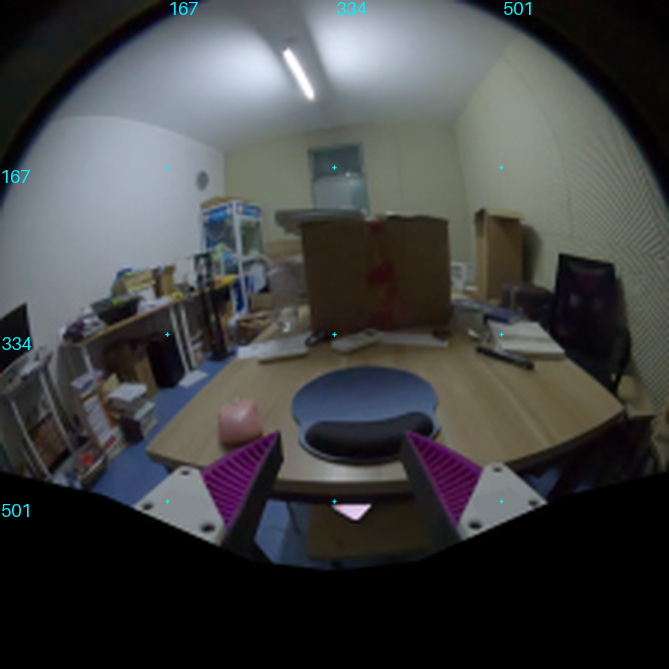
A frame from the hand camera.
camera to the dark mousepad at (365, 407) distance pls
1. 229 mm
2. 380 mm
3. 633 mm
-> 2
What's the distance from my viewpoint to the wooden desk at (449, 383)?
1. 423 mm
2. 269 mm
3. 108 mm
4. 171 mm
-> 1
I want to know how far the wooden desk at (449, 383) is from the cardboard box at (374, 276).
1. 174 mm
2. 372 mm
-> 2
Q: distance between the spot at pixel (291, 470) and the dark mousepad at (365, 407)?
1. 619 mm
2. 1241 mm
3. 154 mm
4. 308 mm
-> 3
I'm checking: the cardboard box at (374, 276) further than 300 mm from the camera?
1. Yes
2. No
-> 1
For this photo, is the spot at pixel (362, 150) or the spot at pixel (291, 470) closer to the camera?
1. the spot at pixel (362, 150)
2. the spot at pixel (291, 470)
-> 2
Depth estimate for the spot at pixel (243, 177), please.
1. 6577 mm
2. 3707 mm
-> 2
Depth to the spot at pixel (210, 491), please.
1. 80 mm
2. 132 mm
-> 1
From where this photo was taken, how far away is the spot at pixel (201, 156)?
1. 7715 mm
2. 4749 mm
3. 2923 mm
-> 3
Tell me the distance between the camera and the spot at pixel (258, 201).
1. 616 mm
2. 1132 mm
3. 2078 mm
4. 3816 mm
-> 4
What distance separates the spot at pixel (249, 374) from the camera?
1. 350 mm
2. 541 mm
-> 2
